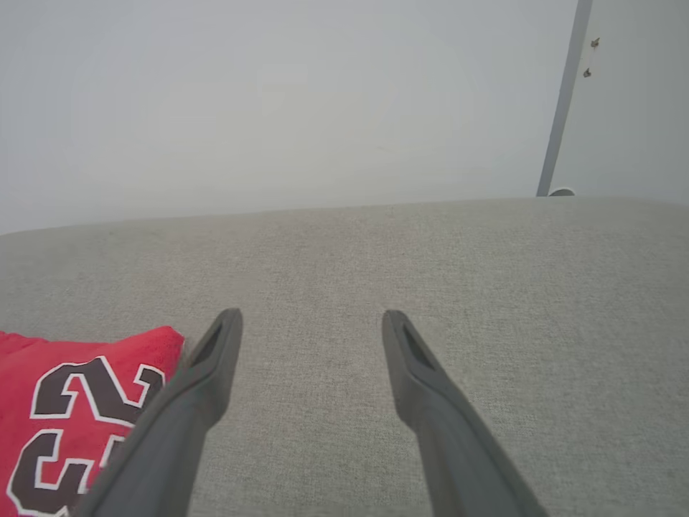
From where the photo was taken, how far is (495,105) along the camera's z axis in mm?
533

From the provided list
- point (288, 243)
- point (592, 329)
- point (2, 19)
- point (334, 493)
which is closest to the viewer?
point (334, 493)

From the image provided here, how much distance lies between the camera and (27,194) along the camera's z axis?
2.205 feet

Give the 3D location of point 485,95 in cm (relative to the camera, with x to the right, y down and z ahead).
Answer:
(20.0, -23.3, 52.6)

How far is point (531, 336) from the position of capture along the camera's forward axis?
0.820 ft

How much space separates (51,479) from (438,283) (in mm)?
280

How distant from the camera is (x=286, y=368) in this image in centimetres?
24.0

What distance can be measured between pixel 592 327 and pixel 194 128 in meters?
0.597

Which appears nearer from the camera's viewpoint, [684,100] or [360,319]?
[360,319]

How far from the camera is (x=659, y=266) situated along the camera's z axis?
0.978 feet

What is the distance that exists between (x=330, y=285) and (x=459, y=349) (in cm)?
11.1

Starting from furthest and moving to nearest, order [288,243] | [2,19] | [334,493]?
[2,19], [288,243], [334,493]

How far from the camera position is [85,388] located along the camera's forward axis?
0.629 ft

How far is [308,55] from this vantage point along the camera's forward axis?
50.6 centimetres

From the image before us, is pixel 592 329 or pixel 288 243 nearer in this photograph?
pixel 592 329

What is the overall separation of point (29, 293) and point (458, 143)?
1.972ft

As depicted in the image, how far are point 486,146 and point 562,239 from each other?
0.927 feet

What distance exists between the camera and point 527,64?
1.645ft

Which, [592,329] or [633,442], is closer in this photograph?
[633,442]

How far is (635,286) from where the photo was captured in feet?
0.923

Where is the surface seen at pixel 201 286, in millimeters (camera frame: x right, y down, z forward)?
(-133, 26, 317)

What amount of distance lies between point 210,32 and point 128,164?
29.2cm

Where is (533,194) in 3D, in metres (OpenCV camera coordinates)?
(0.307, -0.104, 0.611)
